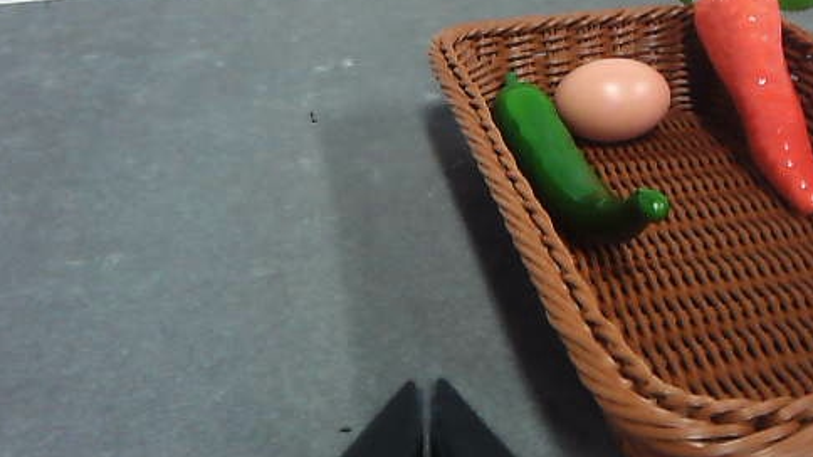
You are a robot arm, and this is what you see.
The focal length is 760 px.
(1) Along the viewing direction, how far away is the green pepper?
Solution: 0.341 m.
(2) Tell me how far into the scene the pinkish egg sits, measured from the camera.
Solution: 0.385 m.
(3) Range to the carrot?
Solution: 0.370 m.
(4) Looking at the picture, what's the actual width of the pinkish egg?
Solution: 0.059 m.
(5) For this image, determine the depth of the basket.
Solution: 0.228 m.
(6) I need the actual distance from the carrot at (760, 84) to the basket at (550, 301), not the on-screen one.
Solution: 0.209 m.
